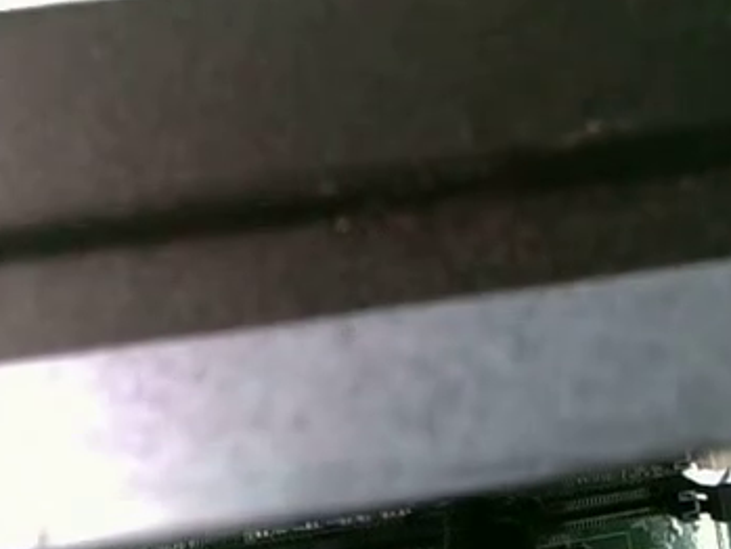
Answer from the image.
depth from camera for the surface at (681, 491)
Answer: 0.166 metres
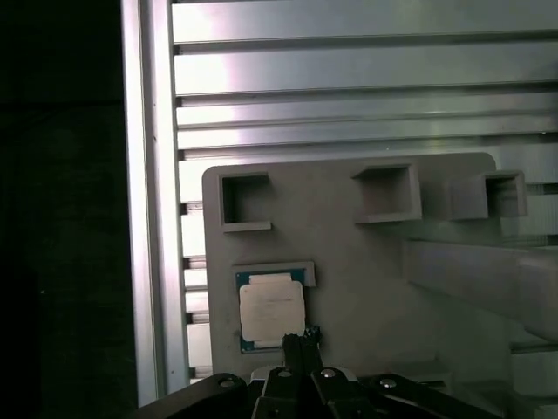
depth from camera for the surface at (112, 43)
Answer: 1.081 metres
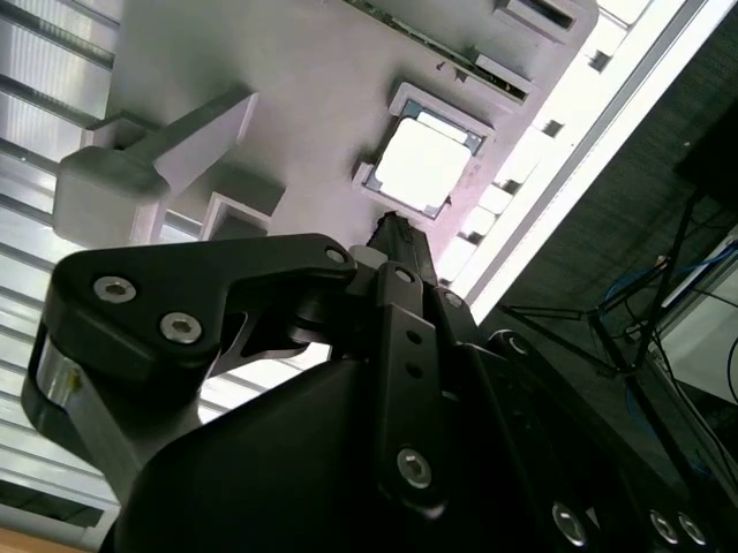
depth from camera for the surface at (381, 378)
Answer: 0.081 metres
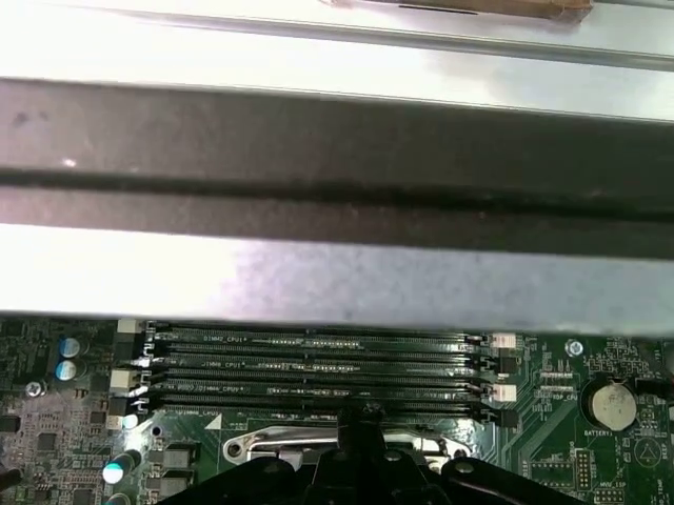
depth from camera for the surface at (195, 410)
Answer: 0.173 metres
